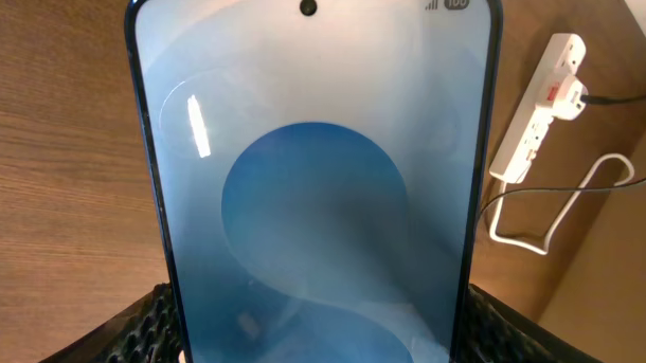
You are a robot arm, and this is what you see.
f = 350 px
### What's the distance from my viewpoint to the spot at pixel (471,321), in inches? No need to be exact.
3 in

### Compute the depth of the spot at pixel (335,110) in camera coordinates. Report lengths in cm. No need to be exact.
7 cm

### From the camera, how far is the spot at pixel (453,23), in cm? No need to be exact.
7 cm

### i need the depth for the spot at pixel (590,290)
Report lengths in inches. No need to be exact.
30 in

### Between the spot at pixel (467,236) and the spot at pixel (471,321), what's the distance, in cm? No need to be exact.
2 cm

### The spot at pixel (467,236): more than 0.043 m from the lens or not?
Yes

